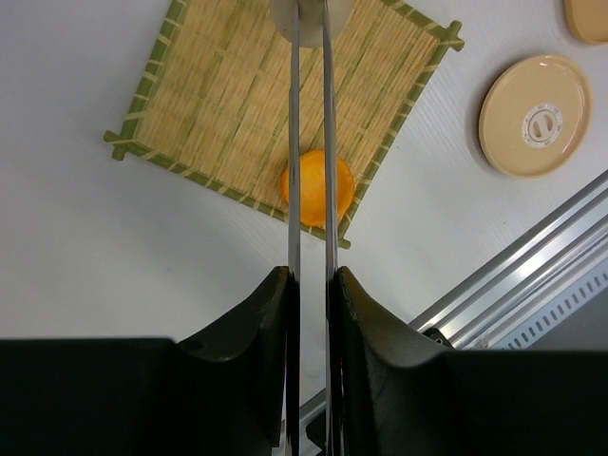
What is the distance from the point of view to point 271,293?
0.114 meters

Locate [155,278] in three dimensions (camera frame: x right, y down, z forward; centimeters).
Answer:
(-14.6, 4.8, 35.1)

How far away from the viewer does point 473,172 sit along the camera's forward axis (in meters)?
0.376

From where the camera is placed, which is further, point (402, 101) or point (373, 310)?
point (402, 101)

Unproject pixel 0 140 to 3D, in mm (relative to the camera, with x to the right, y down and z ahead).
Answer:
(-246, -70, 292)

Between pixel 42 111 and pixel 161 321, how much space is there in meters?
0.210

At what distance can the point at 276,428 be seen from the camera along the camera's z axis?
10.8 cm

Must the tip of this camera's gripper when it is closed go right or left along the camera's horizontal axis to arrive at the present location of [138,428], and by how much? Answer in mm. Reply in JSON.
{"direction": "left", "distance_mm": 16}

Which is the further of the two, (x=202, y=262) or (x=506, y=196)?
(x=506, y=196)

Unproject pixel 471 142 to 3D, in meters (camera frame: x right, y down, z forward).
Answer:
(0.161, -0.086, 0.365)

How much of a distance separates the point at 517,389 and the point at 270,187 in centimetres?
31.4

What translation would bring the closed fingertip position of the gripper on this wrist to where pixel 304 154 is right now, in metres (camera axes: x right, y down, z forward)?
(-0.005, -0.081, 0.162)

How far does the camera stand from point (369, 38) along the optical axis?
0.312 metres

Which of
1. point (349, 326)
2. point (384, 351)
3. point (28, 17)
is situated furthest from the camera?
point (28, 17)

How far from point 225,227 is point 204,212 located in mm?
24

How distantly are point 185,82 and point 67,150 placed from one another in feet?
0.372

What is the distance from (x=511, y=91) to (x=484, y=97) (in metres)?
0.023

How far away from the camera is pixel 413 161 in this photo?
36.0 centimetres

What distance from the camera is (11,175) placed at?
30.1 cm

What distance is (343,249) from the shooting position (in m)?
0.377

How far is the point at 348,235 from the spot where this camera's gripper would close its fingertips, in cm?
22.6

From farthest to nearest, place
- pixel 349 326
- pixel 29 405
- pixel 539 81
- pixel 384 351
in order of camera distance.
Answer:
pixel 539 81
pixel 349 326
pixel 384 351
pixel 29 405

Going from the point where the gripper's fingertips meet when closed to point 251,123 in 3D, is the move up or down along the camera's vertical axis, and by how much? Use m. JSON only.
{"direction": "up", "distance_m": 0.109}

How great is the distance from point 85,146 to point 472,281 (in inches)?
16.07

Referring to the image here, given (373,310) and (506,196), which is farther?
(506,196)

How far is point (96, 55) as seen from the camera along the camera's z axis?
0.937ft

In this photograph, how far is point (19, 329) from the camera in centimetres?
34.4
